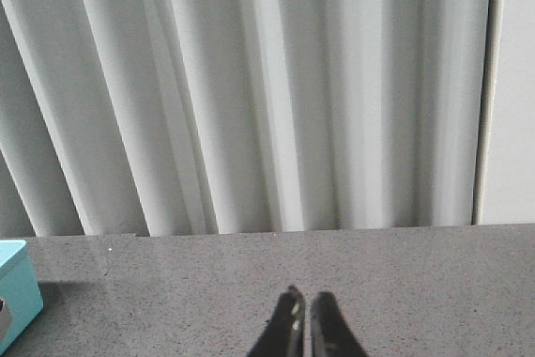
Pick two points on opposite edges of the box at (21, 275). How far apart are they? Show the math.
Actual size: about 11.7 cm
Edge pixels: (21, 240), (21, 332)
Apparent size = 332 - 240 = 92 px
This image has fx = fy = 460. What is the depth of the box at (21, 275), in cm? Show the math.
Depth = focal length * actual size / apparent size = 460 * 11.7 / 92 = 58.5 cm
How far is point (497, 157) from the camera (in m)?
0.663
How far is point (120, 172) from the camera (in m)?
0.773
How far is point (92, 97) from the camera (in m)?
0.715
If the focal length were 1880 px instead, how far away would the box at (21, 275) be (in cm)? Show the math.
Depth = focal length * actual size / apparent size = 1880 * 11.7 / 92 = 239.1 cm
